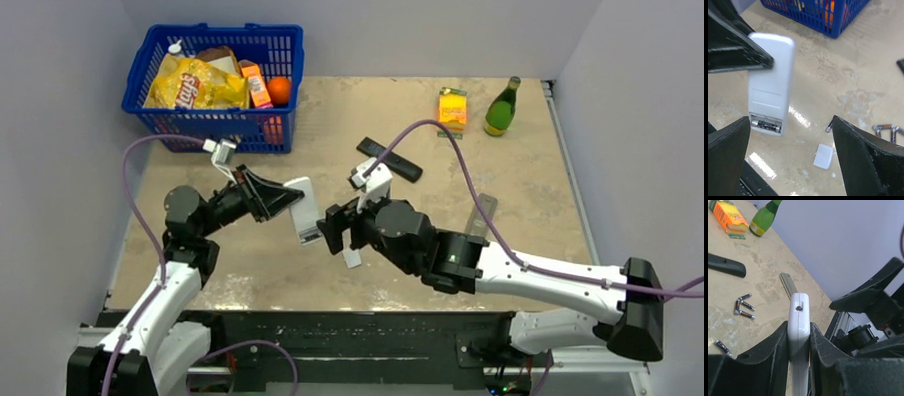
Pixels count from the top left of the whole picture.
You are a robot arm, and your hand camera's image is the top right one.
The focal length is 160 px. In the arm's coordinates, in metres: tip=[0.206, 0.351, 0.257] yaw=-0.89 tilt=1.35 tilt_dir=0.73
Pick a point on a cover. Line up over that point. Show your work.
Cover: pixel (824, 156)
Spot straight below the gripper: (814, 155)
Offset right in the picture: about 0.021 m
Offset up in the picture: about -0.003 m
Picture right, in the arm's axes = (cos(yaw), sin(yaw)) = (cos(-0.89), sin(-0.89)) = (0.629, -0.777)
Picture up, in the arm's axes = (-sin(yaw), cos(yaw)) = (0.777, 0.629)
Move = offset right * picture right + offset up * picture up = 0.021 * (0.629, -0.777) + (-0.003) * (0.777, 0.629) = (0.011, -0.018) m
Goal = tip + move = (0.206, 0.351) + (0.011, -0.018) = (0.217, 0.333) m
Distance to move = sqrt(0.011^2 + (-0.018)^2) = 0.021 m
Lined up before moving (within 0.02 m)? 0.021 >= 0.02, so no
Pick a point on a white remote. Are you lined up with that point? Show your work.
White remote: pixel (770, 81)
Spot straight below the gripper: (814, 155)
Offset right in the picture: about -0.026 m
Offset up in the picture: about 0.052 m
Picture right, in the arm's axes = (cos(yaw), sin(yaw)) = (cos(-0.89), sin(-0.89)) = (0.629, -0.777)
Picture up, in the arm's axes = (-sin(yaw), cos(yaw)) = (0.777, 0.629)
Move = offset right * picture right + offset up * picture up = -0.026 * (0.629, -0.777) + 0.052 * (0.777, 0.629) = (0.024, 0.053) m
Goal = tip + move = (0.206, 0.351) + (0.024, 0.053) = (0.230, 0.404) m
Distance to move = sqrt(0.024^2 + 0.053^2) = 0.058 m
Lined up (within 0.02 m)? 0.058 >= 0.02, so no
